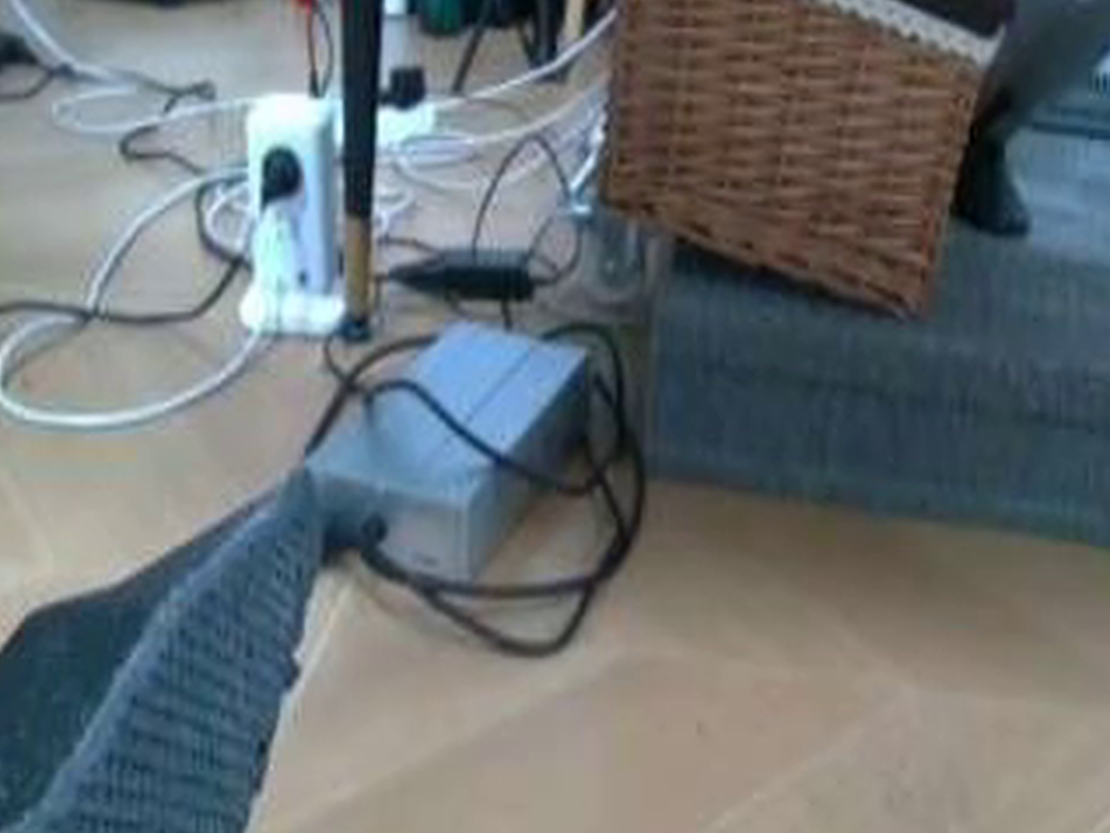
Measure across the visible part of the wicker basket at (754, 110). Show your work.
Real size ≈ 28.2 cm
Edges: (614, 70), (957, 170)
Apparent size = √((957 − 614)² + (170 − 70)²) = 357 px
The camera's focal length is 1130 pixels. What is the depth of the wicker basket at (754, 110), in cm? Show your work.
Distance = focal length × real size ÷ apparent size = 1130 × 28.2 ÷ 357 = 89.3 cm
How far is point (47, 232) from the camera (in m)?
1.23
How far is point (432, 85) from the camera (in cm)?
193.8
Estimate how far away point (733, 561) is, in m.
0.86
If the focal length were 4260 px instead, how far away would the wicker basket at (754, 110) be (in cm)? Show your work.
Distance = focal length × real size ÷ apparent size = 4260 × 28.2 ÷ 357 = 336.5 cm
